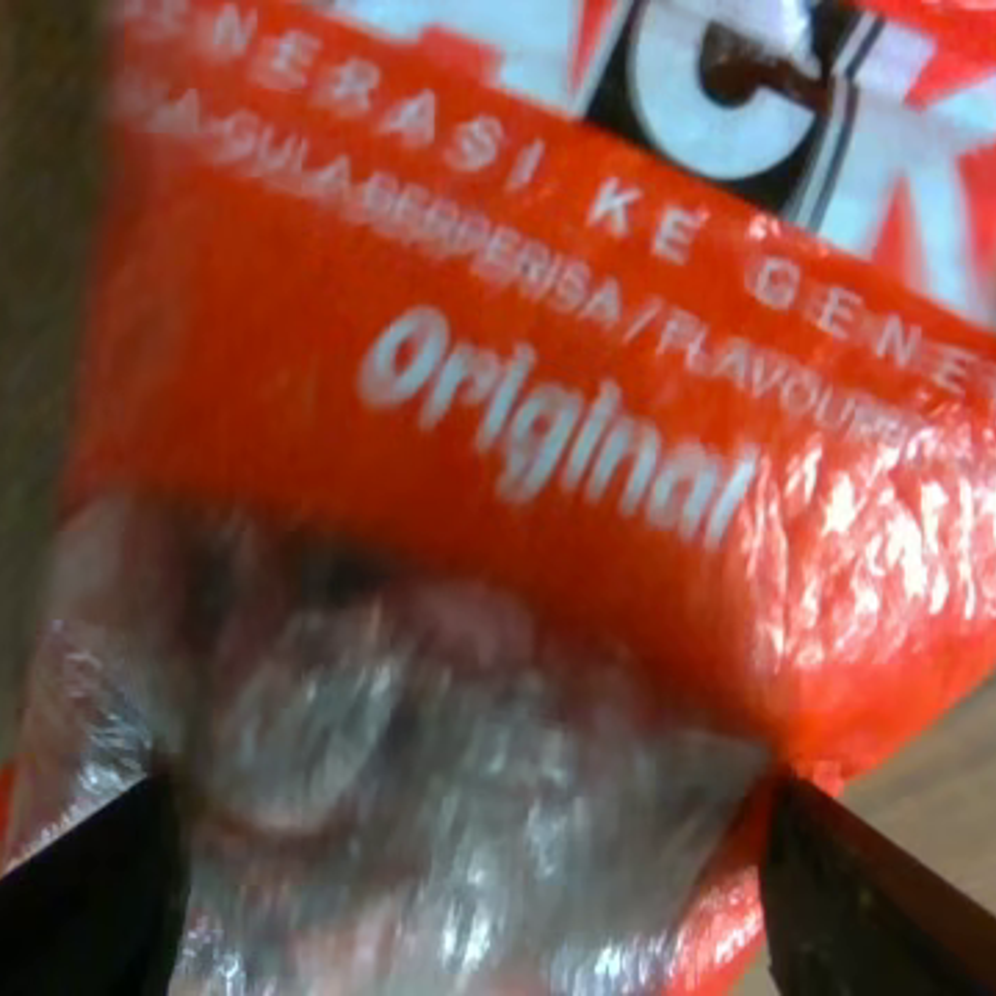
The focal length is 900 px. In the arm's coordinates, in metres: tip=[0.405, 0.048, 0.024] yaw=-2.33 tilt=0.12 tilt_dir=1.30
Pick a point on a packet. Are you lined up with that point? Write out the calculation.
Packet: pixel (704, 206)
Going straight down, the gripper lands at: (497, 635)
Gap right in the image ≈ 0.019 m
Gap up in the image ≈ 0.060 m
Image right, in the arm's axes = (cos(yaw), sin(yaw)) = (cos(-2.33), sin(-2.33)) = (-0.688, -0.725)
Image up, in the arm's axes = (-sin(yaw), cos(yaw)) = (0.725, -0.688)
Move = gap right × image right + gap up × image up = 0.019 × (-0.688, -0.725) + 0.060 × (0.725, -0.688) = (0.030, -0.055) m
Target = tip + move = (0.405, 0.048) + (0.030, -0.055) = (0.435, -0.007) m
Distance to move = √(0.030² + (-0.055)²) = 0.063 m
Lined up (within 0.02 m)? 0.063 ≥ 0.02, so no
